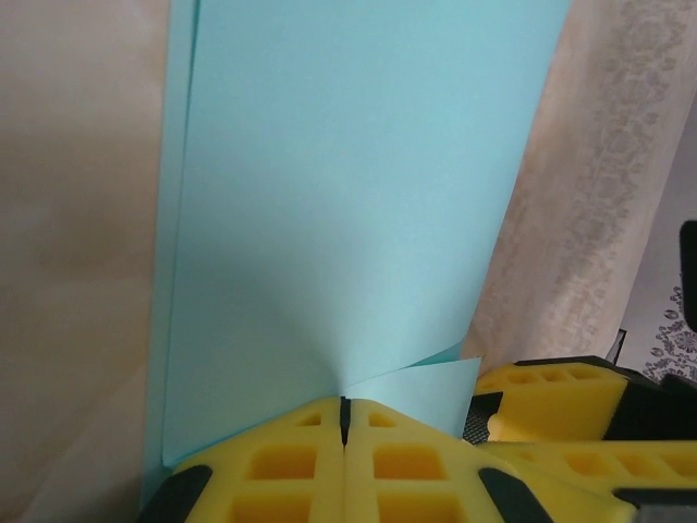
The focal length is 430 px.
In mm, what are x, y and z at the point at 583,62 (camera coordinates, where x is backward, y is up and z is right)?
(-151, 72, 86)

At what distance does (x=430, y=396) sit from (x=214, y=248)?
85 mm

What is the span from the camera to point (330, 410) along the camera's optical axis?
0.276 ft

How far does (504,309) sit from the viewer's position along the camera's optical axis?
0.541 ft

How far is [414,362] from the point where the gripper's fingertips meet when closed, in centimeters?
2.9

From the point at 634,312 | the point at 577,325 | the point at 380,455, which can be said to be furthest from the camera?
the point at 634,312

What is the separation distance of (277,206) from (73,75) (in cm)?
3.1

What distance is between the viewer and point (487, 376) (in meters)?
0.168

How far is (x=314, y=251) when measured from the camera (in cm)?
7.5

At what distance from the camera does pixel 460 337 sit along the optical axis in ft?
0.428

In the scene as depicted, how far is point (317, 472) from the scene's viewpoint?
0.205 ft

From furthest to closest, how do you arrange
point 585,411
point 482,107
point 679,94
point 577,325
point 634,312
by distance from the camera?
point 634,312, point 679,94, point 577,325, point 585,411, point 482,107

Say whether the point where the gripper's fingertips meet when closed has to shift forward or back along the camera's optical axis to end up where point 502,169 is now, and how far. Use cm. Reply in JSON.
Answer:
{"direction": "forward", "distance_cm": 2.5}

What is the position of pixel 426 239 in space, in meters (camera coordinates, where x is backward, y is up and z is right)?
(-0.101, 0.006, 0.020)

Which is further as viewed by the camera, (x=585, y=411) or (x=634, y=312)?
(x=634, y=312)

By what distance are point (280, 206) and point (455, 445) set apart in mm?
48

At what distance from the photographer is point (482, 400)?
15.4 centimetres

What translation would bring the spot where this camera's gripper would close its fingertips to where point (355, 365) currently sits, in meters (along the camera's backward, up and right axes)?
(-0.001, 0.012, 0.002)

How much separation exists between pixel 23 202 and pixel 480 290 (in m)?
0.117

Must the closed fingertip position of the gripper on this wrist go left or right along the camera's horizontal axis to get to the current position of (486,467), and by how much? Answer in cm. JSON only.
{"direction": "right", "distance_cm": 2.1}

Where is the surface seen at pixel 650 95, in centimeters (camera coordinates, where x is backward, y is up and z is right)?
(-25.7, 10.3, 18.8)

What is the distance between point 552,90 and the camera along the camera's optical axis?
138 millimetres

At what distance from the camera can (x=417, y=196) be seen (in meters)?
0.093

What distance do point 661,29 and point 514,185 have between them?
18.1cm

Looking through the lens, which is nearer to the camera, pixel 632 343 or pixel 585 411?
pixel 585 411

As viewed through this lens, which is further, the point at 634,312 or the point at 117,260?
the point at 634,312

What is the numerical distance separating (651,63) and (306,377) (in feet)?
0.882
